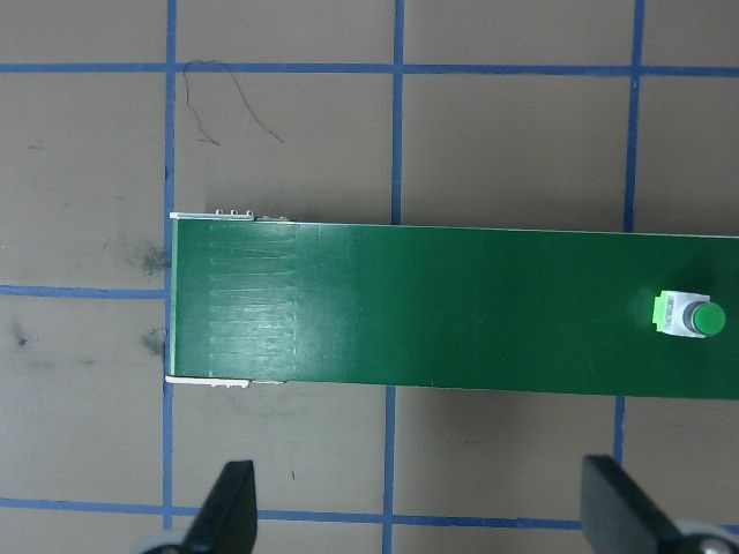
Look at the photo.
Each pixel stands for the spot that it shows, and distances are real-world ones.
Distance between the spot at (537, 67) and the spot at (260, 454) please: Straight line: 50.2 cm.
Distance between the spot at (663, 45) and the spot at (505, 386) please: Straight line: 38.5 cm.
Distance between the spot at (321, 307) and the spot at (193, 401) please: Straight line: 19.8 cm.
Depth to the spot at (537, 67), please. 55.2 cm or so.
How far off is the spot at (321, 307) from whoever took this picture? It's roughly 49.7 cm from the lens.
